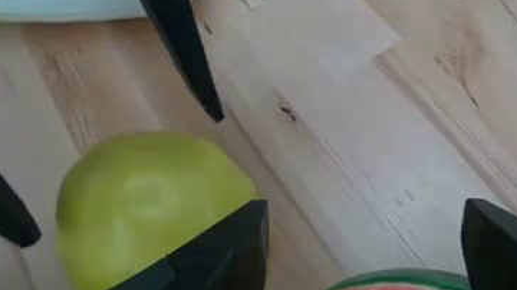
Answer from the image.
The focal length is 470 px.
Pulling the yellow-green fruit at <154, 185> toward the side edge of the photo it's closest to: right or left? left
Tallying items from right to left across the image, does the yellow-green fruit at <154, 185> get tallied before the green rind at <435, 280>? no
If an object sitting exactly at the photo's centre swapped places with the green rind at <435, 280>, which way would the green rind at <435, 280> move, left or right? left
